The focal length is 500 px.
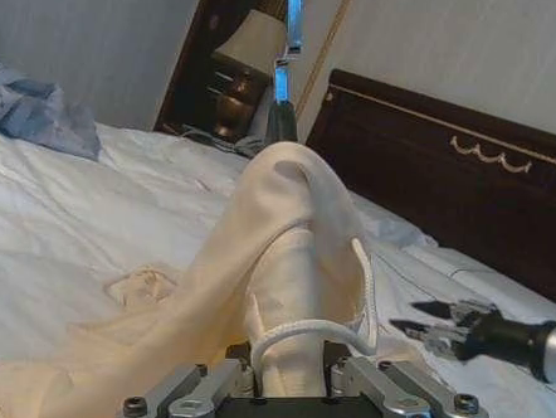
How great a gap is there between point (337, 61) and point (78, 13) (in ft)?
6.199

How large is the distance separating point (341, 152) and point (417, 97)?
0.448 meters

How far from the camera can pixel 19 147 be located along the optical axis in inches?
41.83

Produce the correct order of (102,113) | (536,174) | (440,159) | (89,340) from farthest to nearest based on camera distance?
(102,113)
(440,159)
(536,174)
(89,340)

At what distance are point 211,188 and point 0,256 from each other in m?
0.893

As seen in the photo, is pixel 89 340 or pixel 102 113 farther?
pixel 102 113

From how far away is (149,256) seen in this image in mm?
811

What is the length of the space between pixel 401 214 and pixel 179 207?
4.320 ft

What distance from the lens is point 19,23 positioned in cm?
320.6

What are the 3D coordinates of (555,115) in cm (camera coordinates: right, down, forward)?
(101.3, -34.0, 187.0)

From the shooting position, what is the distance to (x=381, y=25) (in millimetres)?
2526

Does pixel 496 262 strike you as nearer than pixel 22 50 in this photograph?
Yes

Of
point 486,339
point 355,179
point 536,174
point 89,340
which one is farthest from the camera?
point 355,179

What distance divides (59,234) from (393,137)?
5.985ft

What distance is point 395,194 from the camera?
7.342 feet

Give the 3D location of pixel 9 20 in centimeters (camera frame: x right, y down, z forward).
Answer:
(-171.9, -120.3, 316.7)

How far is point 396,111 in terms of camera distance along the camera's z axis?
2301 mm

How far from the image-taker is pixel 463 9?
7.296ft

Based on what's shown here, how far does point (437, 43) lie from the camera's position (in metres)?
2.283

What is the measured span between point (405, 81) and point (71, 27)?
234.2cm

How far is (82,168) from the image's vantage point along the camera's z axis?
1.091 metres

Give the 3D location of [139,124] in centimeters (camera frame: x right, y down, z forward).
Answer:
(-109.8, -66.6, 392.1)

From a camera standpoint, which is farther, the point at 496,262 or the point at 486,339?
the point at 496,262
